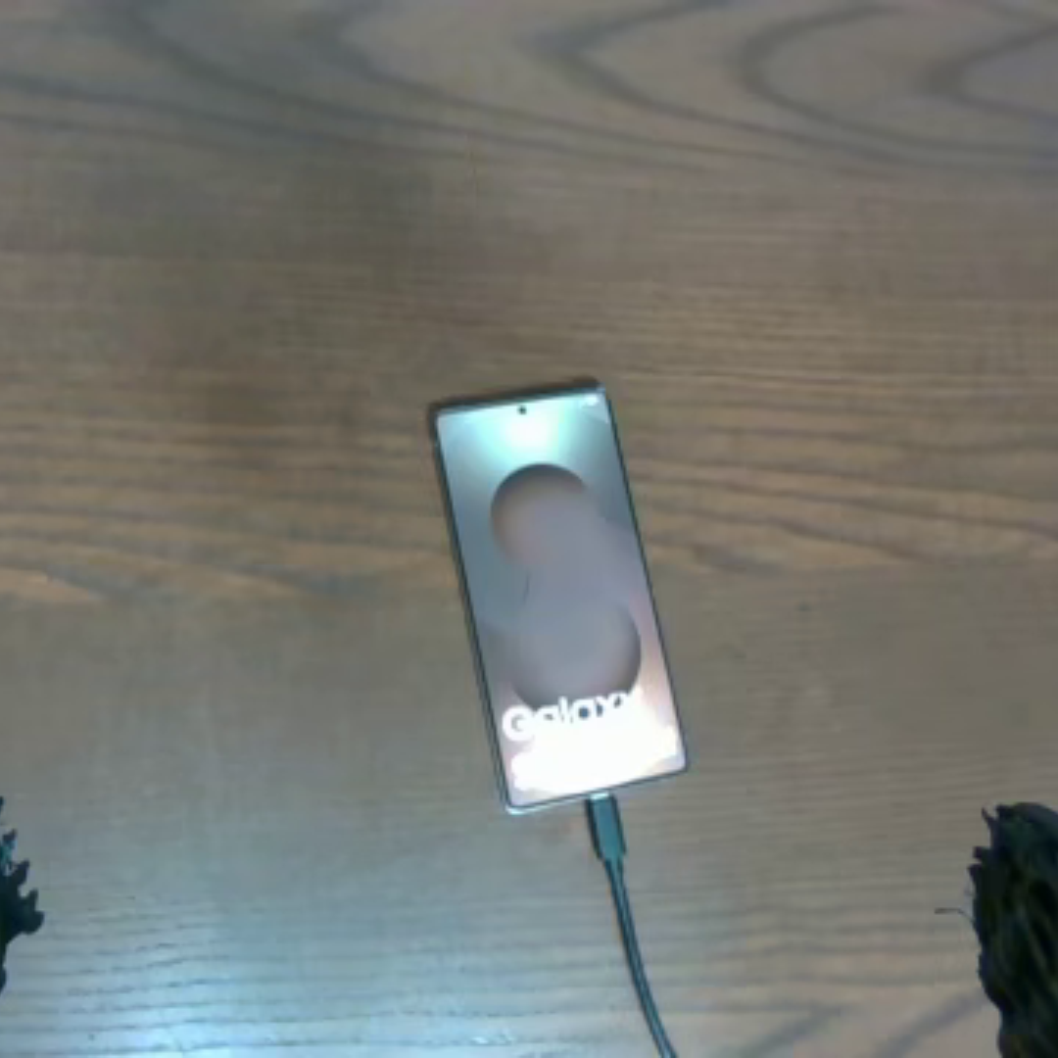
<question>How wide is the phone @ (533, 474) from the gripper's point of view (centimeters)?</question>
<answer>about 7.6 centimetres</answer>
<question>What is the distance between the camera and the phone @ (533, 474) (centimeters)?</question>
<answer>about 39.0 centimetres</answer>
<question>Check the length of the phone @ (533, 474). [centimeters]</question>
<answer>about 16.2 centimetres</answer>
